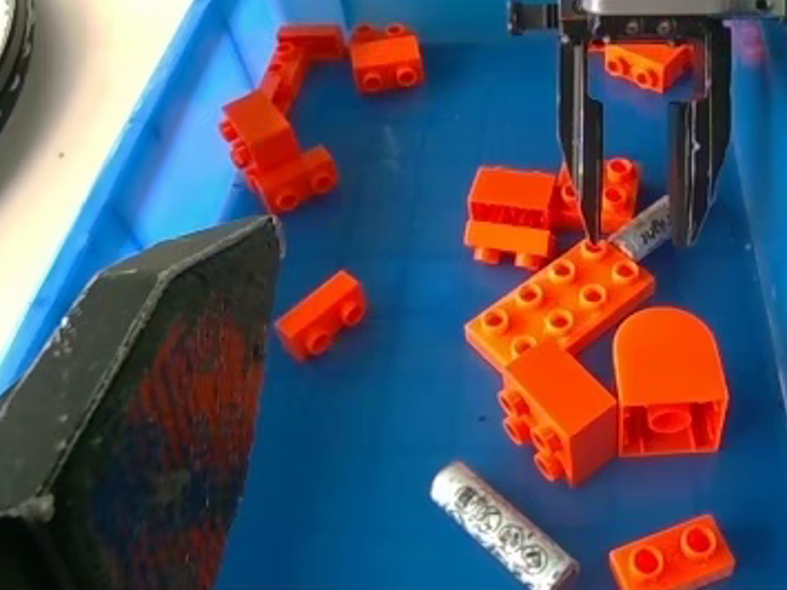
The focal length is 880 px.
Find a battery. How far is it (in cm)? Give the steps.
Location: (479, 511)
Edge pixels: (438, 473), (563, 585)
Size in pixels = √((563 − 438)² + (585 − 473)²) = 168 px
True size ≈ 4.6 cm
Distance from the camera = focal length × true size / size in pixels = 880 × 4.6 / 168 = 24.1 cm
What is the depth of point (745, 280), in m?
0.298
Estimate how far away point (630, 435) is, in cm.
25.2
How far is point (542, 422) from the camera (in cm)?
24.5
